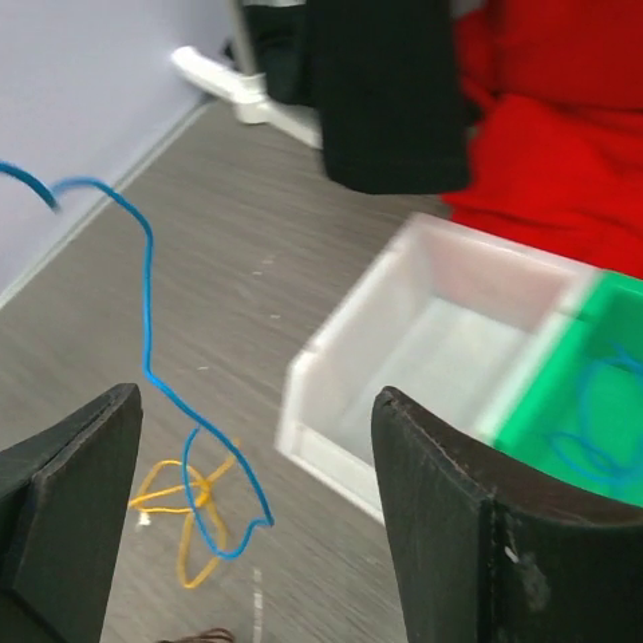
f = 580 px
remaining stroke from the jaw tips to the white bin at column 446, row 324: 19.2 centimeters
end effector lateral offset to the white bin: Right: 13.8 centimeters
